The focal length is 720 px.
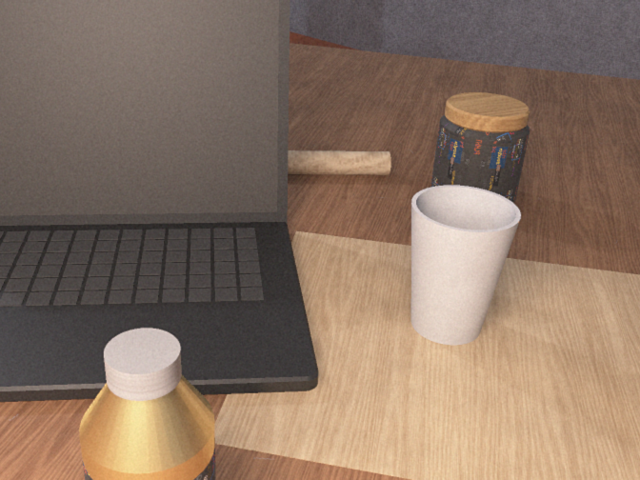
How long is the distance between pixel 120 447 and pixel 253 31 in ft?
1.31

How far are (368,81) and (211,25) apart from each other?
0.52 meters

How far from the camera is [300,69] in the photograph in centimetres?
111.5

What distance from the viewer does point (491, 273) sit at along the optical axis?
480mm

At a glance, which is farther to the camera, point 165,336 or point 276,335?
point 276,335

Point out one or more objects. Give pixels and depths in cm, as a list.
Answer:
- jar (482, 143): 66.2 cm
- bottle (147, 415): 27.8 cm
- laptop (83, 200): 60.2 cm
- cup (457, 259): 46.8 cm

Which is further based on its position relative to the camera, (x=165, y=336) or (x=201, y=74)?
(x=201, y=74)

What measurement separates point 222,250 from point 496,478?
0.28 metres

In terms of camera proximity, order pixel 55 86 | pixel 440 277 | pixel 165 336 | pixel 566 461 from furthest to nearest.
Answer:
pixel 55 86, pixel 440 277, pixel 566 461, pixel 165 336

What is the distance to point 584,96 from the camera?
1.05m

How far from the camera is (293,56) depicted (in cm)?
117.9

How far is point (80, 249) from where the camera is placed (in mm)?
570

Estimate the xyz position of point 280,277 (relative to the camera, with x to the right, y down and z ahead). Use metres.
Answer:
(-0.030, 0.029, 0.551)

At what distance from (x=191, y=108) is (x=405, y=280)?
22.5cm

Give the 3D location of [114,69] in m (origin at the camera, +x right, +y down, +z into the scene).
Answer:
(-0.166, -0.139, 0.578)

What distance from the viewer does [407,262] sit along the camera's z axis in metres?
0.61

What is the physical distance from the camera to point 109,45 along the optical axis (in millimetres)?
572

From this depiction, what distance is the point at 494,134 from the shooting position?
661 millimetres
